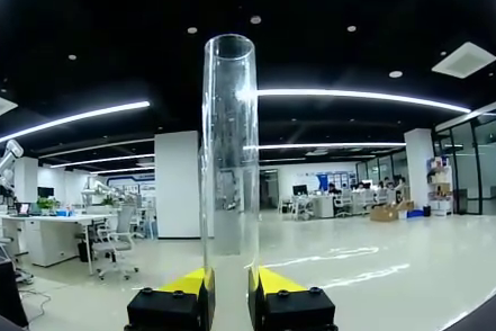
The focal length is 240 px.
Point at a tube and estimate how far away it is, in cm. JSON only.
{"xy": [228, 160], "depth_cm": 9.7}
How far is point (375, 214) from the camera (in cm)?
521.2
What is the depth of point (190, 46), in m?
2.597
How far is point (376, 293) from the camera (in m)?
1.797
